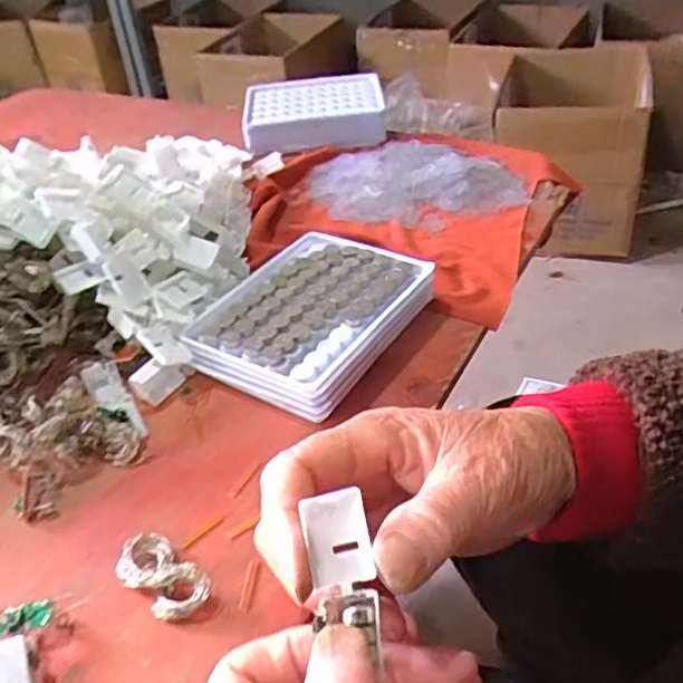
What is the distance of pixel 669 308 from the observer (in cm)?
127.5

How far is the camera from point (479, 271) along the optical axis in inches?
17.39

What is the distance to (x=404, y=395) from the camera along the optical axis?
13.84 inches

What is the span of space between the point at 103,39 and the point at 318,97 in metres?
1.926

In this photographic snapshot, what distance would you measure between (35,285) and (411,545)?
0.893 ft

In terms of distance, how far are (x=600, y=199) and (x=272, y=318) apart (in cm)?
108.7

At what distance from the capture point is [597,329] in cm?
127.8

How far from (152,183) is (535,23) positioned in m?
2.017

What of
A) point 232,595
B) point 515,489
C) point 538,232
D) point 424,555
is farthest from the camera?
point 538,232

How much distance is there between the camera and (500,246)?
46.6cm

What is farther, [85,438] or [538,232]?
[538,232]

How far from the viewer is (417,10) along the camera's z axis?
2.241 meters

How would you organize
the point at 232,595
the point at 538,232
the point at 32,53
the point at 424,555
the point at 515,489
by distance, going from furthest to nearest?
the point at 32,53
the point at 538,232
the point at 232,595
the point at 515,489
the point at 424,555

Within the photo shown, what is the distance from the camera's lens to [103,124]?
2.416 feet

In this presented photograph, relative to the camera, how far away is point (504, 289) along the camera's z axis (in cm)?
42.5

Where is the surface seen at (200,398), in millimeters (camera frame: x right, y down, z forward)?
(-77, 31, 358)

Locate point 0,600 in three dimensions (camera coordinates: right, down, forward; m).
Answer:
(-0.141, 0.107, 0.270)

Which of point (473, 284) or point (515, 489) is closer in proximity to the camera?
point (515, 489)

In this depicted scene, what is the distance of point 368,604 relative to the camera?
194 mm

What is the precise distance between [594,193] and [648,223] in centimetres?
26.9

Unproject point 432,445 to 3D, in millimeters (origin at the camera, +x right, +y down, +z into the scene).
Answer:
(33, 38, 237)

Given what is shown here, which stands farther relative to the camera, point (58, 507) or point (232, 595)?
point (58, 507)

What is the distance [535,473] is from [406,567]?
7.0 centimetres
